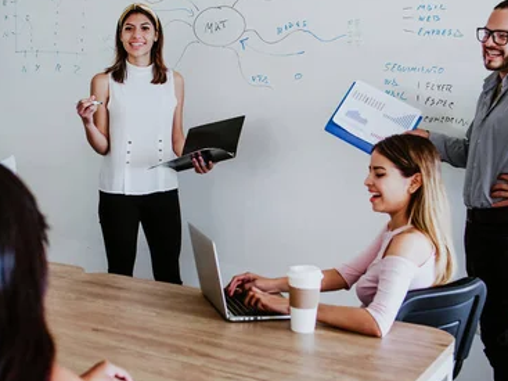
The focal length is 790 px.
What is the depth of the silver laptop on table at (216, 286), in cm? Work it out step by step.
Edges: (188, 223), (287, 320)
Actual size ≈ 32.8 cm
Size in pixels = sqrt((287 - 188)^2 + (320 - 223)^2) = 139 px
Distance = focal length * actual size / size in pixels = 790 * 32.8 / 139 = 186.4 cm
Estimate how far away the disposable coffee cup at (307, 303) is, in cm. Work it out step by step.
Edges: (305, 264), (305, 334)
Actual size ≈ 15.2 cm
Size in pixels = 334 - 264 = 70 px
Distance = focal length * actual size / size in pixels = 790 * 15.2 / 70 = 171.5 cm
